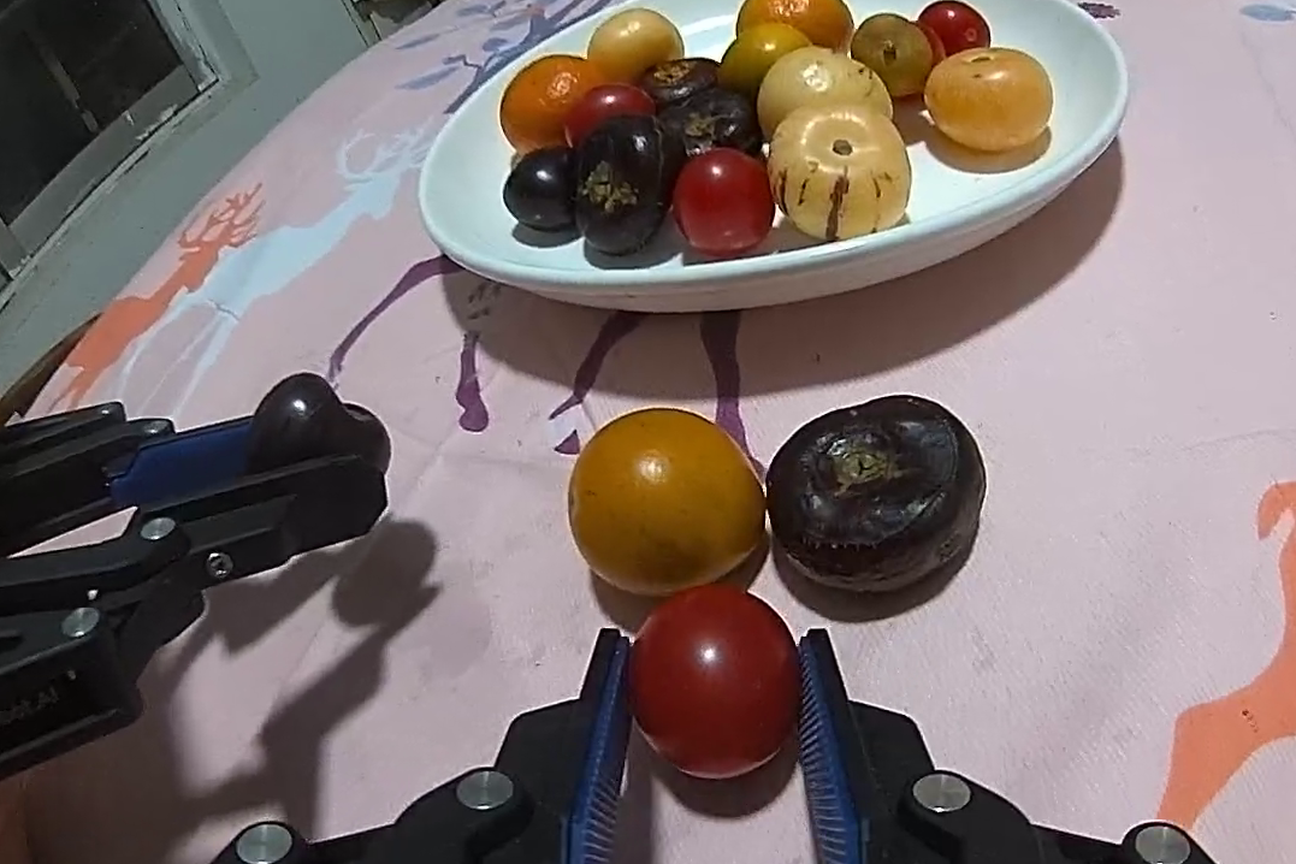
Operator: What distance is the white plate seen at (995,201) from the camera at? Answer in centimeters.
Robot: 15.5
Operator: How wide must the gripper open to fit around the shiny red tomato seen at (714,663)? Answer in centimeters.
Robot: 2.6
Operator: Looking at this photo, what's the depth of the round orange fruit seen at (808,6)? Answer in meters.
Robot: 0.245
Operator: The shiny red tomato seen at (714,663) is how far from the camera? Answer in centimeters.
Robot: 10.8
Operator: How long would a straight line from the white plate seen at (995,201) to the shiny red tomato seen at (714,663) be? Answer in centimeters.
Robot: 12.1
